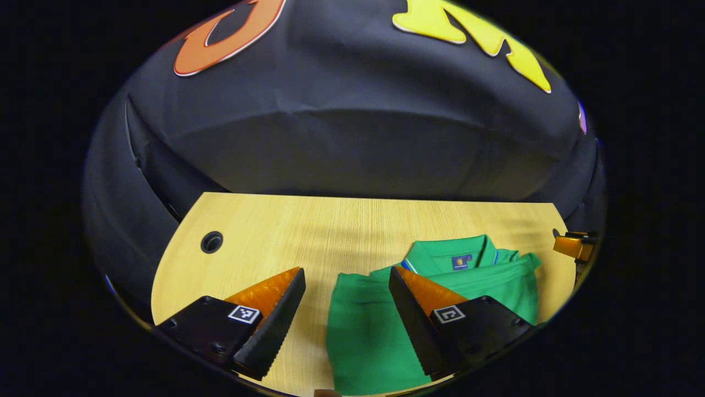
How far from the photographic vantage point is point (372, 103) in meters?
0.20

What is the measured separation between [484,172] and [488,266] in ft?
0.64

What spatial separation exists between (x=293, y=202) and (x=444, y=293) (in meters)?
0.29

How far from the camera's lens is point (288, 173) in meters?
0.30

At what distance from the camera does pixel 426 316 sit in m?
0.07

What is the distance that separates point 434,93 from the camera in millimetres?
175

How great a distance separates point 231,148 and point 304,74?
19.3 centimetres

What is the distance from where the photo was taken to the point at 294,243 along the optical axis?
0.26m

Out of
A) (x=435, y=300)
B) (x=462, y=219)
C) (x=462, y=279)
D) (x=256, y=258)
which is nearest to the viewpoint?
(x=435, y=300)

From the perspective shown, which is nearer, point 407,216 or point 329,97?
point 329,97

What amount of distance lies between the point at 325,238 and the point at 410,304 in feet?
0.62

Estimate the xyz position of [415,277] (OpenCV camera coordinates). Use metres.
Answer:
(0.051, 0.068, 0.122)

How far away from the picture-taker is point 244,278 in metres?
0.20

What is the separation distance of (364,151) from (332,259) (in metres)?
0.19

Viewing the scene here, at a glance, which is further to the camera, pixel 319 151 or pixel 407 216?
pixel 407 216

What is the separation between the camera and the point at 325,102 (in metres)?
0.20

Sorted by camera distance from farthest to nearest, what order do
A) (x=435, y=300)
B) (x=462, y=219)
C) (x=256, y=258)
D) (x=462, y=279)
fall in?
1. (x=462, y=219)
2. (x=256, y=258)
3. (x=462, y=279)
4. (x=435, y=300)

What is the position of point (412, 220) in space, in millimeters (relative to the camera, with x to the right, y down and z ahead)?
(108, 35, 291)

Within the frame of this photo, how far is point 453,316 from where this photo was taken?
5.8 centimetres

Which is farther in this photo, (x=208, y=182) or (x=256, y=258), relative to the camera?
(x=208, y=182)

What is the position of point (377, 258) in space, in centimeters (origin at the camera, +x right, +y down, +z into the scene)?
(3.8, 9.1, 23.7)

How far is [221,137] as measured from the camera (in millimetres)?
233

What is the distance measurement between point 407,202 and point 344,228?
0.13 meters
